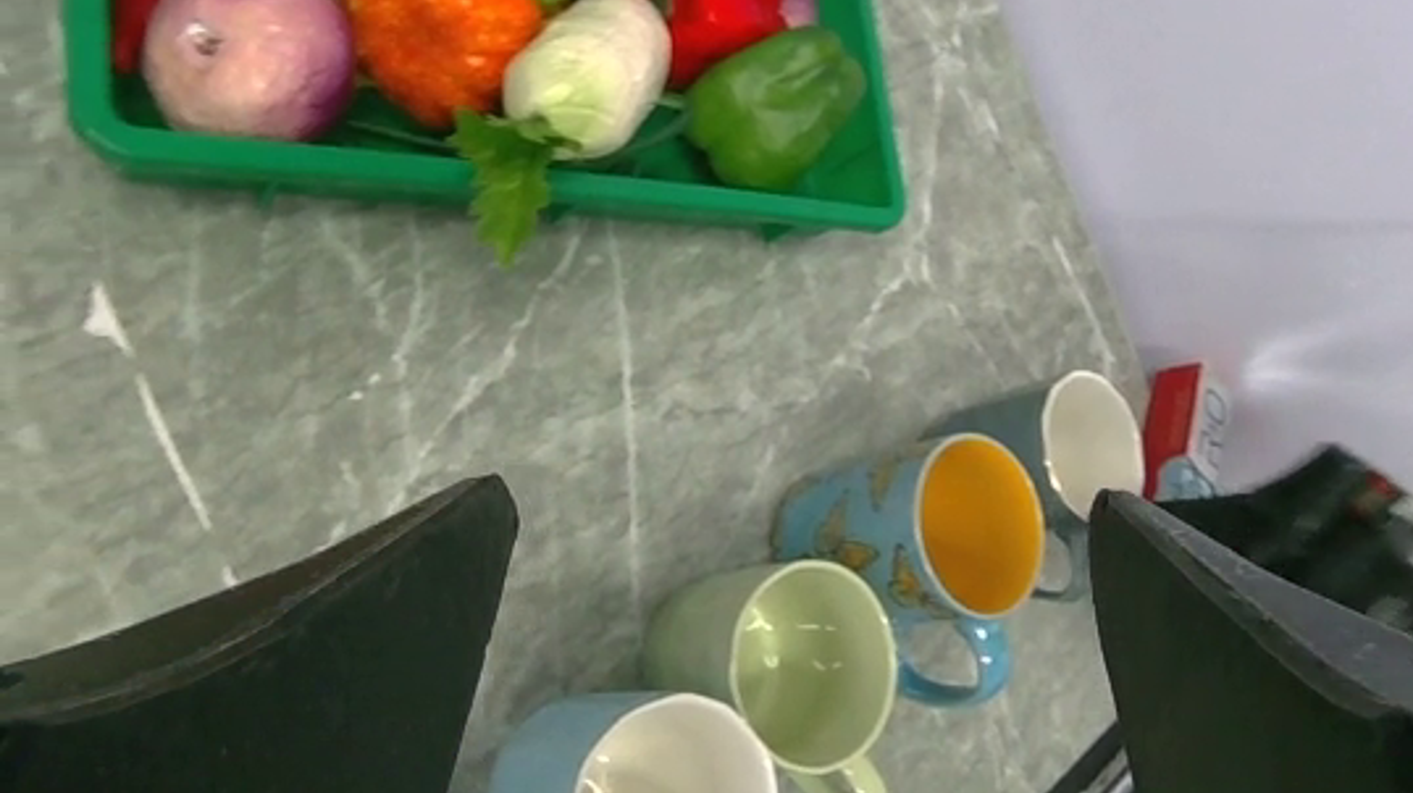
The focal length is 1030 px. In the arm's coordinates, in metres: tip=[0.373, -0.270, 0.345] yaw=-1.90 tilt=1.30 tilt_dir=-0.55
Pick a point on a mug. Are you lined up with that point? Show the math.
Mug: at (1088, 442)
Where the gripper would land if it went straight down: (289, 649)
Offset right in the picture ~ 0.359 m
Offset up in the picture ~ 0.129 m
Picture right, in the arm's axes = (cos(yaw), sin(yaw)) = (cos(-1.90), sin(-1.90)) = (-0.323, -0.946)
Picture up, in the arm's axes = (-sin(yaw), cos(yaw)) = (0.946, -0.323)
Move = offset right * picture right + offset up * picture up = 0.359 * (-0.323, -0.946) + 0.129 * (0.946, -0.323) = (0.006, -0.381) m
Goal = tip + move = (0.373, -0.270) + (0.006, -0.381) = (0.379, -0.651) m
Distance to move = sqrt(0.006**2 + (-0.381)**2) = 0.381 m
Lined up (within 0.02 m)? 0.381 >= 0.02, so no
